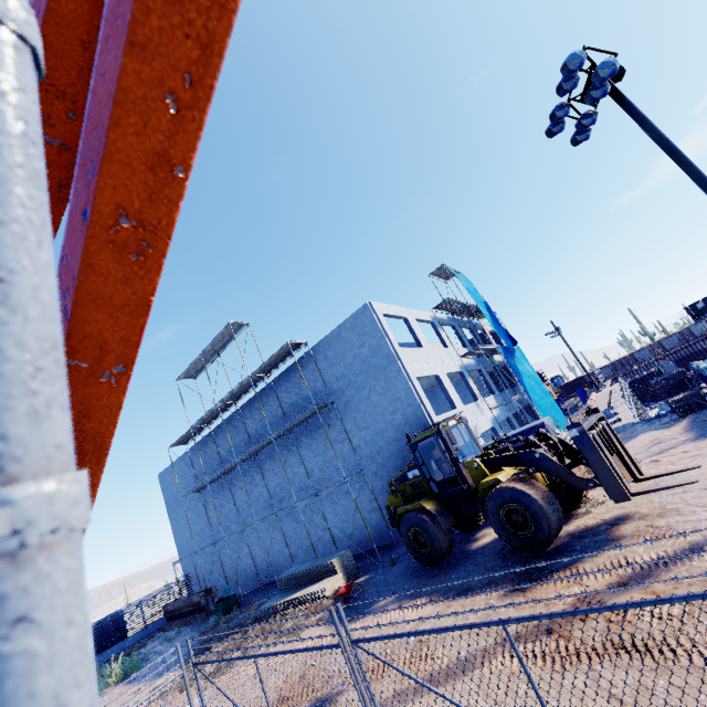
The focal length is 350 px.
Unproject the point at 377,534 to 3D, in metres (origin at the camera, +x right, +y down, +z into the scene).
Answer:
(1.27, 9.65, 18.89)

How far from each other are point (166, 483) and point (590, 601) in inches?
1357

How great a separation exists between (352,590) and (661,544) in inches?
422

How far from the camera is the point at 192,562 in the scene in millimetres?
29922

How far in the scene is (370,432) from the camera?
62.6 ft

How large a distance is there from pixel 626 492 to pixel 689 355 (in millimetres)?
62703

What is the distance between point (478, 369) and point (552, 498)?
17.9 meters

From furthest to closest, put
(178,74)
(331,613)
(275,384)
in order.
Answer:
(275,384) > (331,613) > (178,74)

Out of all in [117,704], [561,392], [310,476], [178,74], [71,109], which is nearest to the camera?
[178,74]

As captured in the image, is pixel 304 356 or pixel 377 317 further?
pixel 304 356

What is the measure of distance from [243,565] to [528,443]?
23.8 meters

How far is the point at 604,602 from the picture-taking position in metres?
6.59

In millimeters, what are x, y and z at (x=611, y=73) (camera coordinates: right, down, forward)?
(6807, -7390, 9328)

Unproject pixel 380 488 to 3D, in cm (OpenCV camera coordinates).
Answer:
(143, 717, 1873)

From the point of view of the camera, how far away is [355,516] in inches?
778

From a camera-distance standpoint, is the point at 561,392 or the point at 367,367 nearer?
the point at 367,367

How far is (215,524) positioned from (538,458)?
26077 mm

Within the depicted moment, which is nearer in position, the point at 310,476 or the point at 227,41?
the point at 227,41

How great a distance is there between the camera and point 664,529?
8023 millimetres

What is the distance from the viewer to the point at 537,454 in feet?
33.4

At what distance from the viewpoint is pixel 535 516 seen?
376 inches

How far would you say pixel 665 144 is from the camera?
9.45 m

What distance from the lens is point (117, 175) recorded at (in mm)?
378
